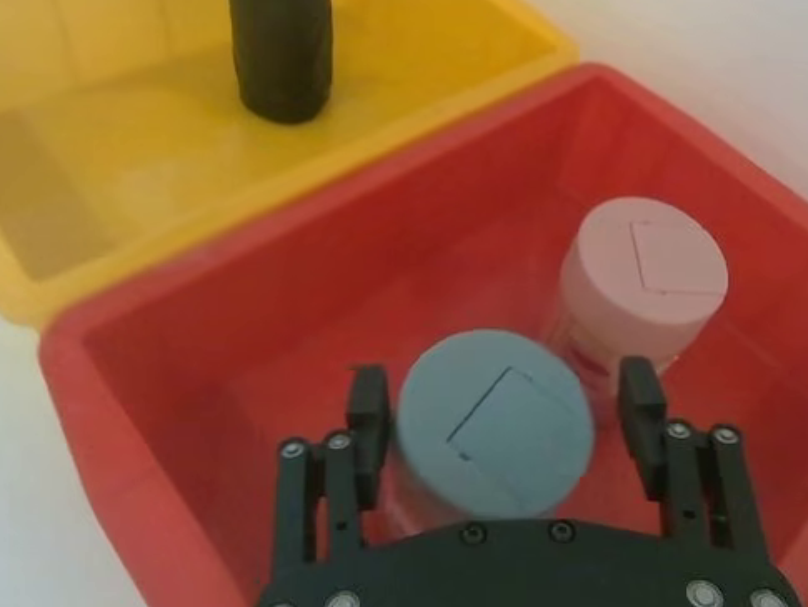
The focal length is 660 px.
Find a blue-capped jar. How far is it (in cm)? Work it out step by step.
Pixel: (490, 427)
Endpoints: (395, 423), (593, 423)
Span in the image = 593 - 395 = 198 px
Real span: about 4.7 cm
Depth = focal length * real span / span in the image = 660 * 4.7 / 198 = 15.7 cm
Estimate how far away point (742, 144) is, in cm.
36.4
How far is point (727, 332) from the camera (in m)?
0.301
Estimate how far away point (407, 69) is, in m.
0.382
